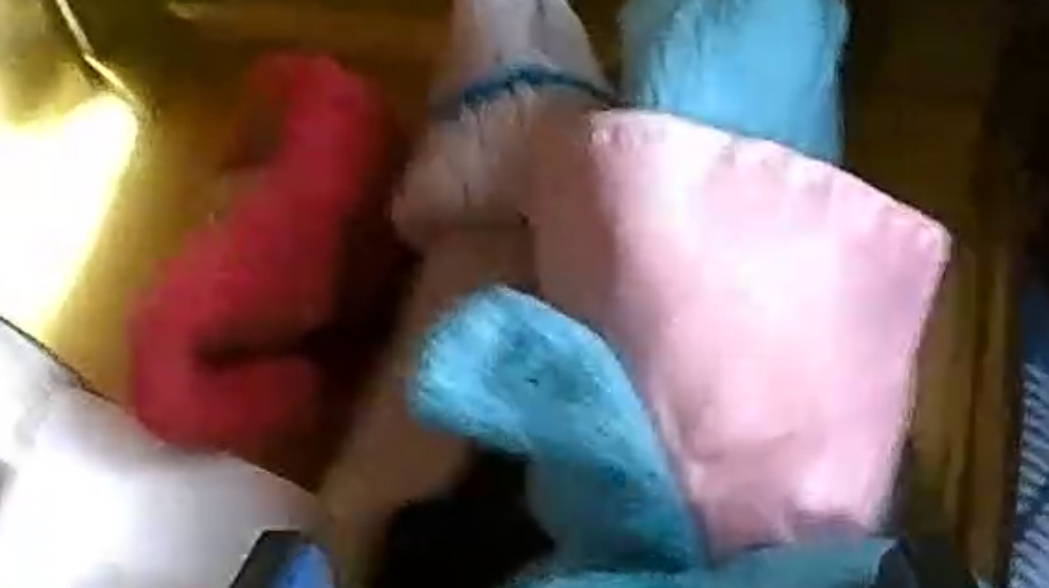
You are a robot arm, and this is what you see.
What's the pink cloth at [765, 296]'s width in millimetres? Answer in JSON.

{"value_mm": 52}

How far is the pink cloth at [765, 296] from where the picture was taken in millimetres? Answer in JSON.

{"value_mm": 147}

